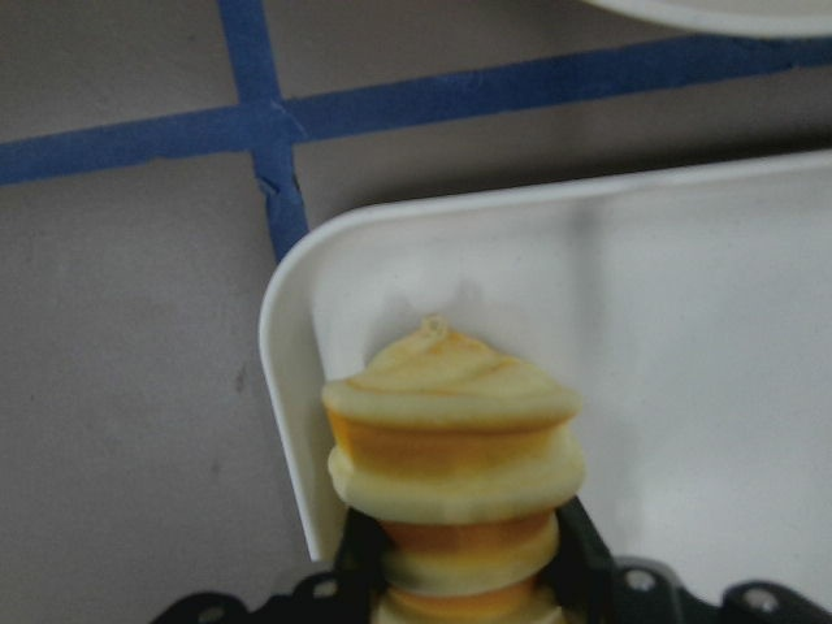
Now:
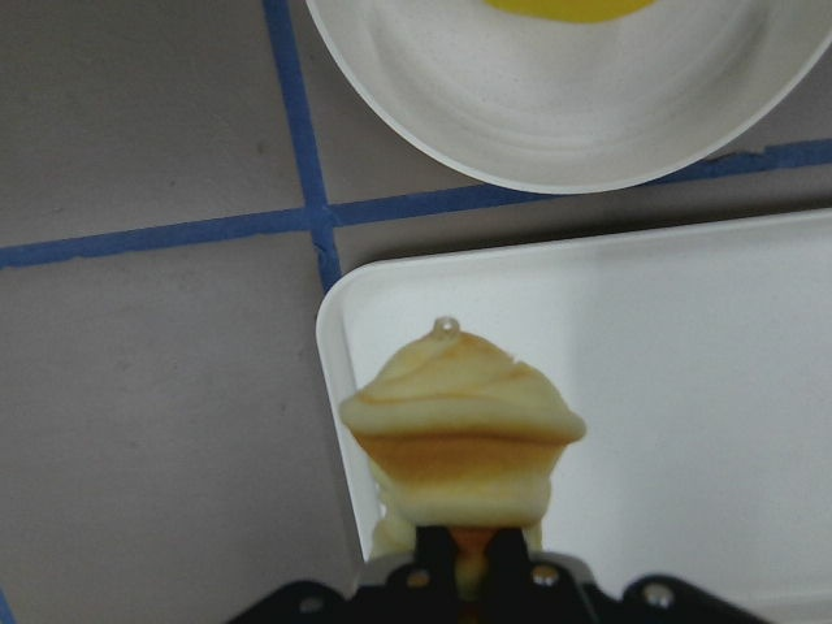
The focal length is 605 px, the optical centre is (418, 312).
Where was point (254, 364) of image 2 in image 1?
[166, 390]
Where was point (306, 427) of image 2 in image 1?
[257, 494]
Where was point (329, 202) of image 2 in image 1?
[284, 94]
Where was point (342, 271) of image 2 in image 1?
[307, 226]
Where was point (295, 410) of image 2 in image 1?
[238, 467]
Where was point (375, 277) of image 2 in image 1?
[368, 237]
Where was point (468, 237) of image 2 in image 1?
[543, 161]
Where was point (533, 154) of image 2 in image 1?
out of view
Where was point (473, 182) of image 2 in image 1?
[557, 51]
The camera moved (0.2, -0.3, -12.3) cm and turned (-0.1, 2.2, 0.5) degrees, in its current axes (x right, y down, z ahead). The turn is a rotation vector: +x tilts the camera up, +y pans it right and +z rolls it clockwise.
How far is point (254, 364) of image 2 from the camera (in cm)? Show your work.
Match in image 1: (166, 390)
Lens distortion: small
Without the rotation = (166, 390) rotated by (0.1, -2.2, -0.5) degrees = (139, 393)
Disparity in x = 139 - 254 = -115 px
Pixels from centre = 139 - 418 = -279 px
Depth = (focal length * move right - pixels from centre * move ahead) / disparity = (605 * 0.2 - (-279) * (-12.3)) / (-115) = (121 - 3431.7) / (-115) = -3310.7 / (-115) = 28.8 cm
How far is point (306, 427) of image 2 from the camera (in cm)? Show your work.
Match in image 1: (257, 494)
Lens distortion: small
Without the rotation = (257, 494) rotated by (0.1, -2.2, -0.5) degrees = (234, 496)
Disparity in x = 234 - 306 = -72 px
Pixels from centre = 234 - 418 = -184 px
Depth = (focal length * move right - pixels from centre * move ahead) / disparity = (605 * 0.2 - (-184) * (-12.3)) / (-72) = (121 - 2263.2) / (-72) = -2142.2 / (-72) = 29.8 cm
